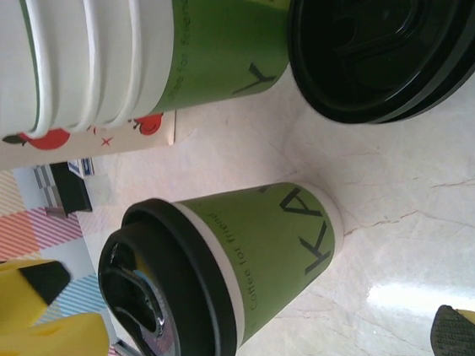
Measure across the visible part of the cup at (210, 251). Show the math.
True span ≈ 7.7 cm
Edges: (159, 200), (274, 315)
Span in pixels = √((274 - 159)² + (315 - 200)²) = 163 px
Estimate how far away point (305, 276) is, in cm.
17.9
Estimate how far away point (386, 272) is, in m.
0.195
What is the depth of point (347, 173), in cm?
19.6
